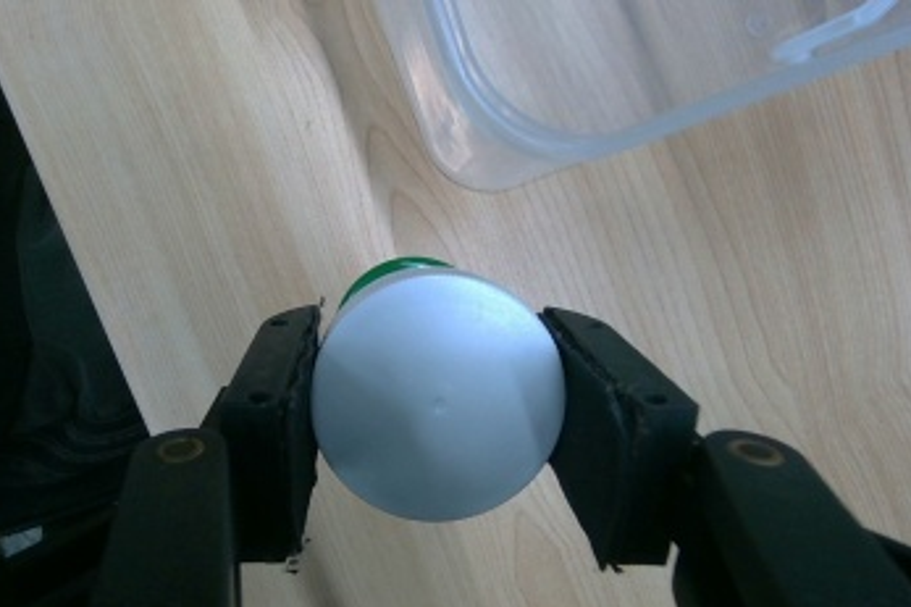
[request] To grasp the small round white plastic disc, what opening width is needed? Tell me briefly.
[reply] Looks like 3.7 centimetres.
[request] Which of these is closer to the viewer: the white container near (550, 82) or the small round white plastic disc? Answer in a sentence.
[reply] The small round white plastic disc is closer.
